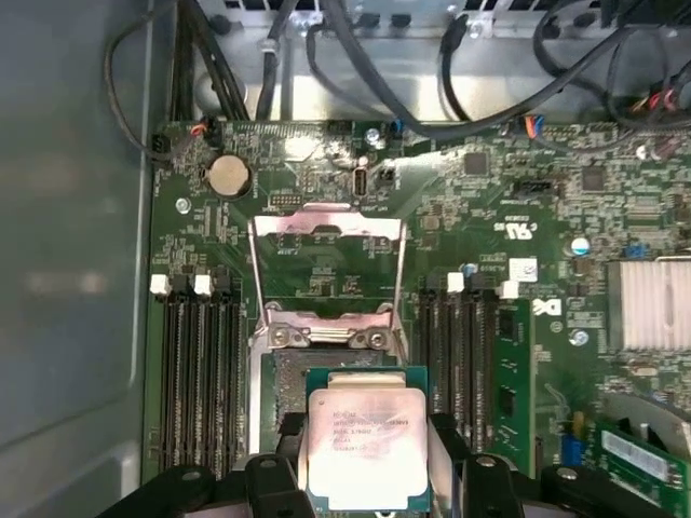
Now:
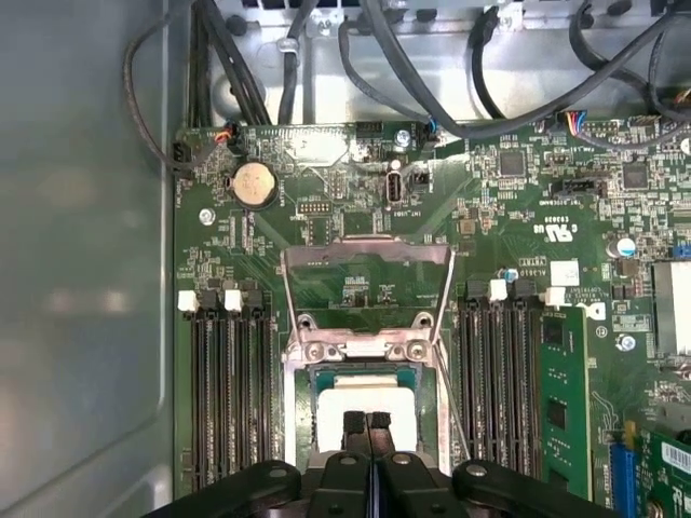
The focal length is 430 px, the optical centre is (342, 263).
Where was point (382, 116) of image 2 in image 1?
[355, 115]
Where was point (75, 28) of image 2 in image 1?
[54, 21]
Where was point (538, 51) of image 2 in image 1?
[506, 58]
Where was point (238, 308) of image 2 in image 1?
[207, 292]
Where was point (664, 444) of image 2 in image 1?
[604, 432]
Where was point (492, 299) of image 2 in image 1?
[450, 291]
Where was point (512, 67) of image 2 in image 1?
[480, 73]
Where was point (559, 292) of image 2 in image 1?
[513, 286]
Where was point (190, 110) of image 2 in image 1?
[172, 104]
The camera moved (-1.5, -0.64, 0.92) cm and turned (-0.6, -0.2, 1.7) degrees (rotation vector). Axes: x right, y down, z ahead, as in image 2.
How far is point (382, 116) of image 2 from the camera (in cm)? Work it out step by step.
Same point in image 1: (355, 115)
Lens distortion: small
Corrected for the turn = (355, 115) rotated by (0.6, 0.2, -1.7) degrees = (352, 110)
Shift in x = 352 - 382 = -30 px
Pixels from centre = 352 - 342 = 10 px
Depth = (focal length * move right - pixels from centre * move ahead) / shift = (430 * (-1.5) - 10 * 0.92) / (-30) = (-645 - 9.2) / (-30) = -654.2 / (-30) = 21.8 cm
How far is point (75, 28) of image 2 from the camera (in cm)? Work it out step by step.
Same point in image 1: (54, 21)
Lens distortion: small
Corrected for the turn = (54, 21) rotated by (0.6, 0.2, -1.7) degrees = (47, 24)
Shift in x = 47 - 75 = -28 px
Pixels from centre = 47 - 342 = -295 px
Depth = (focal length * move right - pixels from centre * move ahead) / shift = (430 * (-1.5) - (-295) * 0.92) / (-28) = (-645 - (-271.4)) / (-28) = -373.6 / (-28) = 13.3 cm
